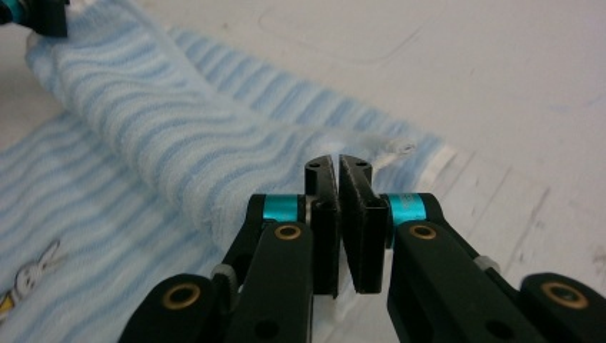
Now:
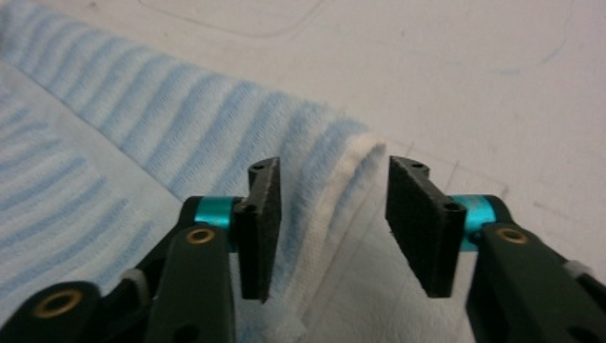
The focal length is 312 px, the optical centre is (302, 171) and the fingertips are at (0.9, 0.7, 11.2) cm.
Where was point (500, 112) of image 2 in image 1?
[548, 136]
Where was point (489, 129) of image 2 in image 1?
[538, 147]
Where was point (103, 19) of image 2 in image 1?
[234, 38]
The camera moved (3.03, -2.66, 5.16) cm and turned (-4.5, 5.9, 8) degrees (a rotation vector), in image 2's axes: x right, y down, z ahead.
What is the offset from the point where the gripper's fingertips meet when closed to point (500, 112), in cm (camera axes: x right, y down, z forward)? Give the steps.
In image 1: (548, 136)
Lens distortion: small
Without the rotation = (548, 136) rotated by (4.5, -5.9, -8) degrees = (495, 84)
Disparity in y = 84 - 112 = -28 px
Pixels from centre = 84 - 171 = -87 px
Depth = (focal length * move down - pixels from centre * move ahead) / disparity = (312 * (-2.66) - (-87) * 5.16) / (-28) = (-829.92 - (-448.92)) / (-28) = -381 / (-28) = 13.6 cm
Right of the camera = (x - centre x) * depth / focal length = (500 - 302) * 13.6 / 312 = 8.6 cm
Down from the camera = (y - centre y) * depth / focal length = (112 - 171) * 13.6 / 312 = -2.6 cm
Offset = (right, down, depth) - fingertips = (8.6, -2.6, 13.6) - (0.9, 0.7, 11.2) = (7.7, -3.3, 2.4) cm
Between the fingers? no
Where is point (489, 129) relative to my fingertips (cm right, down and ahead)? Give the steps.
In image 1: (538, 147)
Lens distortion: small
Without the rotation = (538, 147) rotated by (4.5, -5.9, -8) degrees = (487, 96)
Disparity in y = 96 - 129 = -33 px
Pixels from centre = 96 - 171 = -75 px
Depth = (focal length * move down - pixels from centre * move ahead) / disparity = (312 * (-2.66) - (-75) * 5.16) / (-33) = (-829.92 - (-387)) / (-33) = -442.92 / (-33) = 13.4 cm
Right of the camera = (x - centre x) * depth / focal length = (489 - 302) * 13.4 / 312 = 8.0 cm
Down from the camera = (y - centre y) * depth / focal length = (129 - 171) * 13.4 / 312 = -1.8 cm
Offset = (right, down, depth) - fingertips = (8.0, -1.8, 13.4) - (0.9, 0.7, 11.2) = (7.1, -2.5, 2.2) cm
Between the fingers? no
